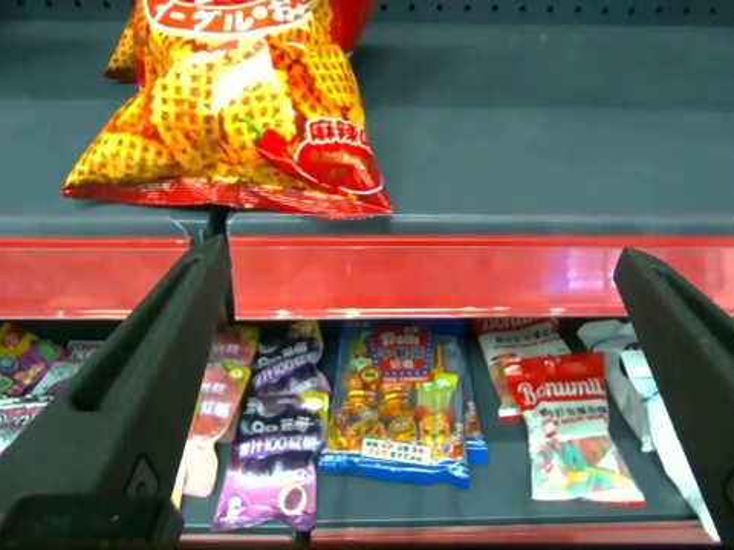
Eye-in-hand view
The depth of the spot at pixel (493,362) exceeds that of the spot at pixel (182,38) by 0.402 m.
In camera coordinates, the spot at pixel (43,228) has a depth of 0.244 m.
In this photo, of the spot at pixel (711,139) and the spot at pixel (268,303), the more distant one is the spot at pixel (711,139).
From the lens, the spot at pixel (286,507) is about 0.515 m away.
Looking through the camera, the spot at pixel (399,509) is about 0.513 m away.
